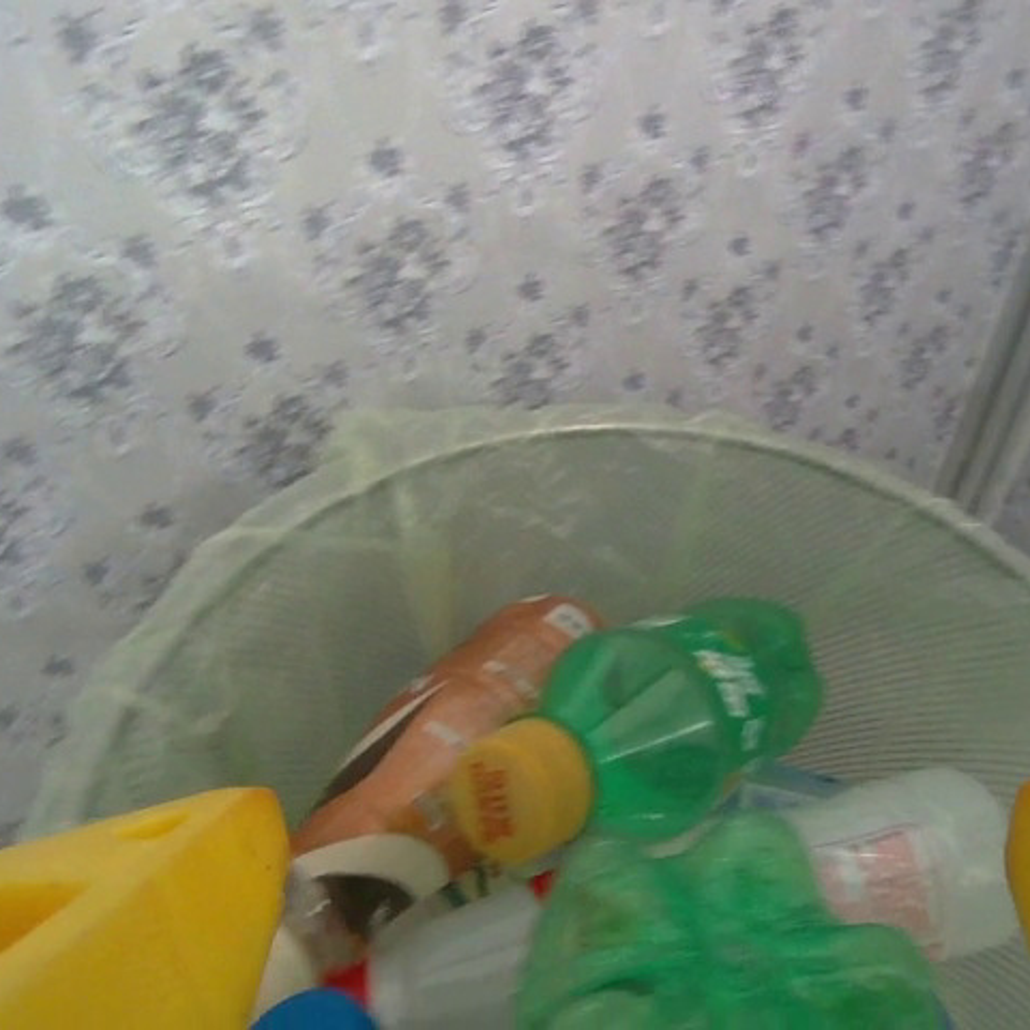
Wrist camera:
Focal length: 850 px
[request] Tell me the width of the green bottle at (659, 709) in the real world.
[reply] 5.8 cm.
